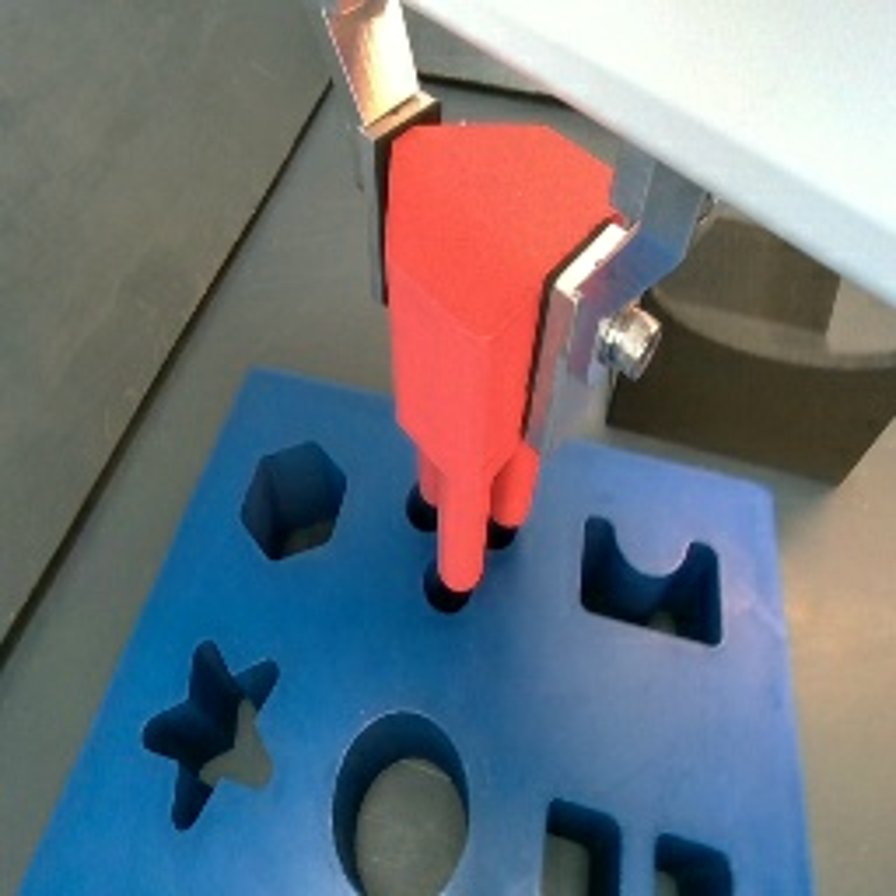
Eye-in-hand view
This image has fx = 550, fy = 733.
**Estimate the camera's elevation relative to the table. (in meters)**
0.237 m

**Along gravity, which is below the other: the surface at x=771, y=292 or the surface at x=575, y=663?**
the surface at x=771, y=292

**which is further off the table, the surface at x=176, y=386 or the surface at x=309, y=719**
the surface at x=309, y=719

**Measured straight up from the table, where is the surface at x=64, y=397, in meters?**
0.030 m

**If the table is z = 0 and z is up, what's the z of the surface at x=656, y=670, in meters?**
0.050 m

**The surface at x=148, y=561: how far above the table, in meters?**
0.000 m

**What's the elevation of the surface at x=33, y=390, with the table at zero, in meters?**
0.041 m

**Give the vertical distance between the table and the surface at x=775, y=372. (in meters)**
0.050 m

